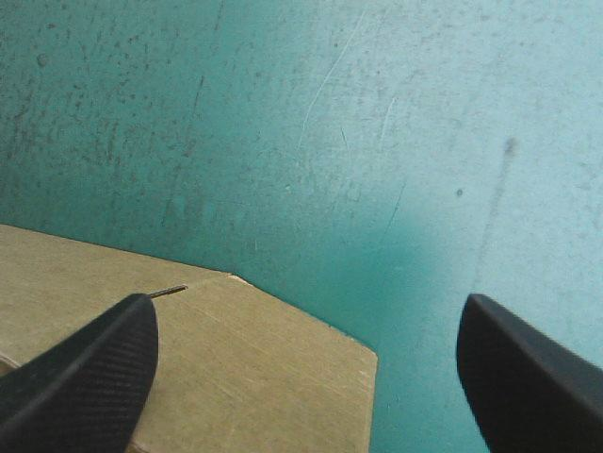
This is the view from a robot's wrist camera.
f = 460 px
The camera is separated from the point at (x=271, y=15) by 295 mm.
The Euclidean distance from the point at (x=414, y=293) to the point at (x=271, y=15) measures 193 mm.
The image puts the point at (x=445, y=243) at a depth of 275 mm.
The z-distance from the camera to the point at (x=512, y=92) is 270 mm.
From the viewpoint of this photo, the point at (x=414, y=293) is 278 mm away.
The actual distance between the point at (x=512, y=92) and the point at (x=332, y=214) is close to 125 mm.
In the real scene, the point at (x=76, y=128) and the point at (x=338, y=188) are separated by 182 mm, point to point.
